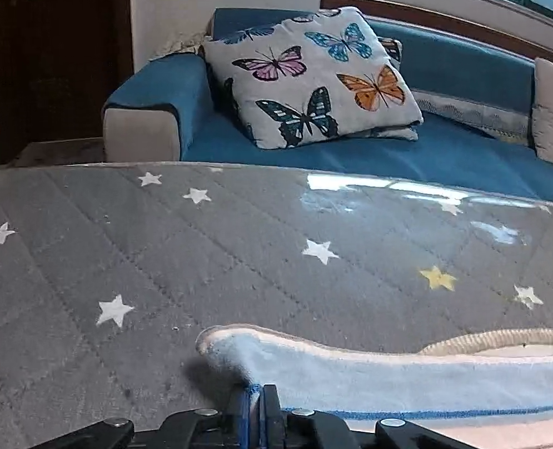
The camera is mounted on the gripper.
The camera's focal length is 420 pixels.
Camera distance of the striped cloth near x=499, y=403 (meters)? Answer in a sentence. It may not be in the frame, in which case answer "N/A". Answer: From where the picture was taken, the striped cloth near x=499, y=403 is about 0.2 m away.
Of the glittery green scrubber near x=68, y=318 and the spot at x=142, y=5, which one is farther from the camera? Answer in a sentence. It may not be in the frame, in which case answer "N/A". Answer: N/A
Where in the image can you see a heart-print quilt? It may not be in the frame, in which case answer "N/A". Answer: N/A
